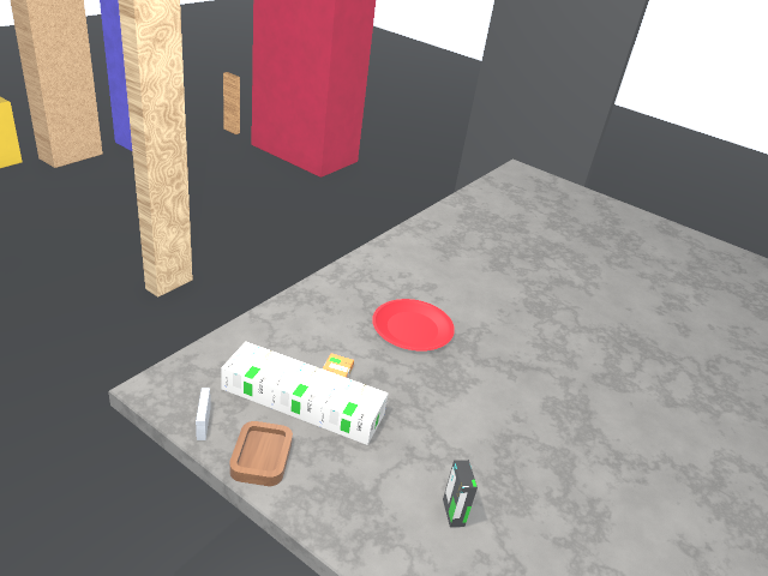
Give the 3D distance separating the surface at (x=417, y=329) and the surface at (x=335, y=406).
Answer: 25.5 cm.
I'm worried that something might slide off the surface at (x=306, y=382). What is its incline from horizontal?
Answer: 0 deg.
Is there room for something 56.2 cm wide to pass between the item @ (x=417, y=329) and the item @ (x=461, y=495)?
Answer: Nope.
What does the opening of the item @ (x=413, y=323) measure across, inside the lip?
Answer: 12.1 cm.
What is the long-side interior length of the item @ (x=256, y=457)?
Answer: 6.5 cm.
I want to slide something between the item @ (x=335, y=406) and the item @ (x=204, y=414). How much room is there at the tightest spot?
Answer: 3.5 cm.
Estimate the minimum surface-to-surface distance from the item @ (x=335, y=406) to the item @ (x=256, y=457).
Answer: 3.2 cm.
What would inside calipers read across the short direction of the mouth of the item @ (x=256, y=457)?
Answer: 4.7 cm.
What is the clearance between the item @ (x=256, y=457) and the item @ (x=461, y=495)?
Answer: 19.2 cm.
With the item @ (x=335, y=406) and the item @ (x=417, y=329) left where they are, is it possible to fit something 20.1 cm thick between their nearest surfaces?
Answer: Nope.
